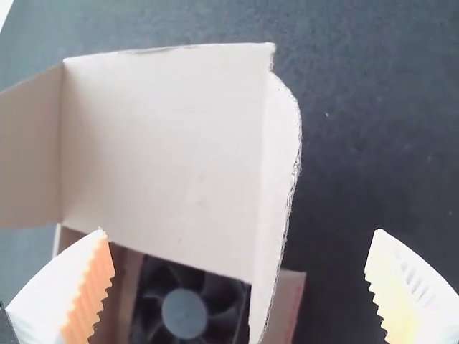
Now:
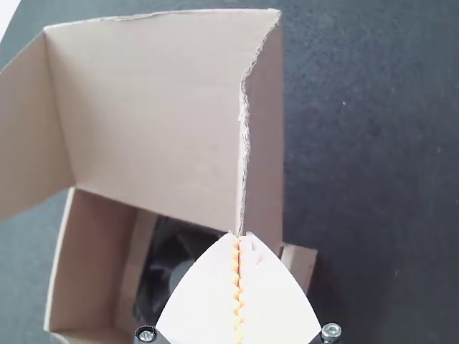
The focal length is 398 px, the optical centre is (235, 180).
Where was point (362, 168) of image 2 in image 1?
[349, 183]
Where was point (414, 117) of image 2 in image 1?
[402, 125]
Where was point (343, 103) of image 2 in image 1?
[326, 114]
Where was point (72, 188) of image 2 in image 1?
[59, 225]
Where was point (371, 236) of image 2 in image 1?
[361, 254]
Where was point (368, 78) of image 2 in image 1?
[351, 85]
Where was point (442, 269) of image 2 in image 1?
hidden
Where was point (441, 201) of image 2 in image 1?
[433, 213]
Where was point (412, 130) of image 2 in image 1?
[400, 139]
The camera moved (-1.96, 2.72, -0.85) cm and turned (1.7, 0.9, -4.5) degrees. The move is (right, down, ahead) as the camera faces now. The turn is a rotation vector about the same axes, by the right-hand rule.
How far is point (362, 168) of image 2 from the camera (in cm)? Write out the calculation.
Same point in image 1: (349, 183)
Lens distortion: too large to triangulate
Estimated depth ≈ 29.6 cm
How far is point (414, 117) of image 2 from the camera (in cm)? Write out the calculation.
Same point in image 1: (402, 125)
Lens distortion: too large to triangulate
Estimated depth ≈ 28.8 cm
